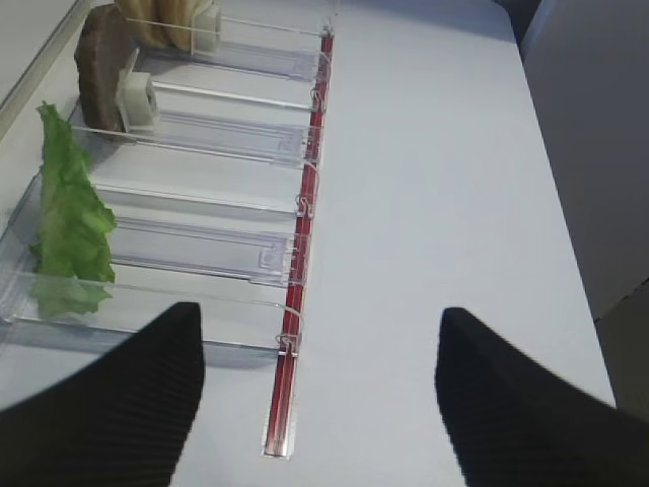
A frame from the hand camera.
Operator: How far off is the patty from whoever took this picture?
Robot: 31.3 cm.
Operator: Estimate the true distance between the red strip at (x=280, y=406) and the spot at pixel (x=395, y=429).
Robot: 6.6 cm.
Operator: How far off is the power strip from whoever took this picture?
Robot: There isn't a power strip in this view.
